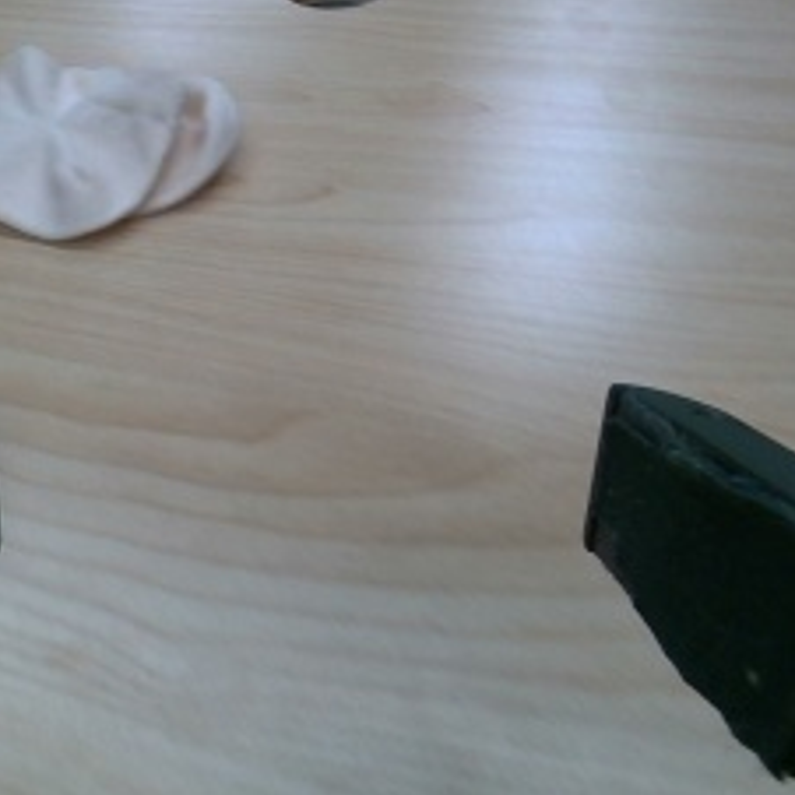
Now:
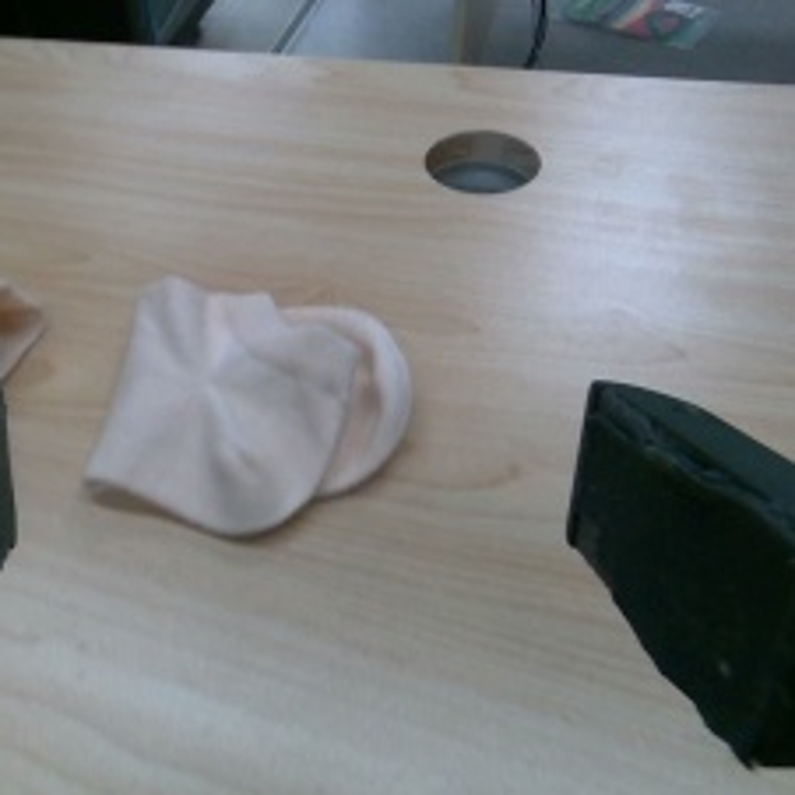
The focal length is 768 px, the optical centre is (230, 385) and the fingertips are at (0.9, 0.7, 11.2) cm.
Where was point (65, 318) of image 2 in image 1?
out of view
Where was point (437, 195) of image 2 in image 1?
[291, 11]
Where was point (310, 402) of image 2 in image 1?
[141, 129]
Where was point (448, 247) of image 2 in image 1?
[296, 46]
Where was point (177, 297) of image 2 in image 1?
[31, 62]
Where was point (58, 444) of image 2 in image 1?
out of view
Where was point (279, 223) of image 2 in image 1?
[140, 26]
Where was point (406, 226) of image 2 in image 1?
[259, 33]
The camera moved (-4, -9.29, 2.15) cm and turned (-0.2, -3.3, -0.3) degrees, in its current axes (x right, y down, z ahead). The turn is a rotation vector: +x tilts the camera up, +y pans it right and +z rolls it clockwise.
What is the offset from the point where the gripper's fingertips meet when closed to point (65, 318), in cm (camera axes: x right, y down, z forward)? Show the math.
Match in image 1: out of view, so can't triangulate
Estimated depth ≈ 30.6 cm
Right of the camera = (x - centre x) × depth / focal length = (65 - 230) × 30.6 / 768 = -6.6 cm
Down from the camera = (y - centre y) × depth / focal length = (318 - 385) × 30.6 / 768 = -2.7 cm
From the fingertips = (right, down, depth) - fingertips = (-6.6, -2.7, 30.6) - (0.9, 0.7, 11.2) = (-7.5, -3.4, 19.4) cm
If I closed now, would that point be between the fingertips? no
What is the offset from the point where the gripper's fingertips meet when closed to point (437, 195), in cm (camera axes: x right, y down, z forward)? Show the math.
Match in image 1: (291, 11)
Lens distortion: small
With the camera's turn undone = (291, 11) rotated by (0.2, 3.3, 0.3) degrees = (338, 6)
Disparity in y = 6 - 195 = -189 px
Pixels from centre = 6 - 385 = -379 px
Depth = (focal length × move down - pixels from centre × move ahead) / disparity = (768 × (-9.29) - (-379) × 2.15) / (-189) = (-7134.72 - (-814.85)) / (-189) = -6319.87 / (-189) = 33.4 cm
Right of the camera = (x - centre x) × depth / focal length = (437 - 230) × 33.4 / 768 = 9.0 cm
Down from the camera = (y - centre y) × depth / focal length = (195 - 385) × 33.4 / 768 = -8.3 cm
From the fingertips = (right, down, depth) - fingertips = (9.0, -8.3, 33.4) - (0.9, 0.7, 11.2) = (8.1, -9.0, 22.2) cm
If I closed now, would that point be between the fingertips? no
